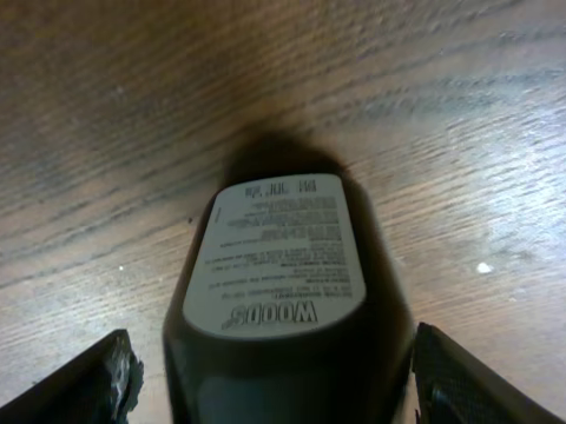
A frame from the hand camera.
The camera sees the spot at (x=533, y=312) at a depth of 5.9 inches.
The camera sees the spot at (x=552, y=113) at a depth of 4.3 inches.
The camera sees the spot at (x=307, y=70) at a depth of 4.0 inches.
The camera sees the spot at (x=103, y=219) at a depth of 5.1 inches.
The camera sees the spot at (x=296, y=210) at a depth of 3.8 inches.
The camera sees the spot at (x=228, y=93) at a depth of 4.2 inches.
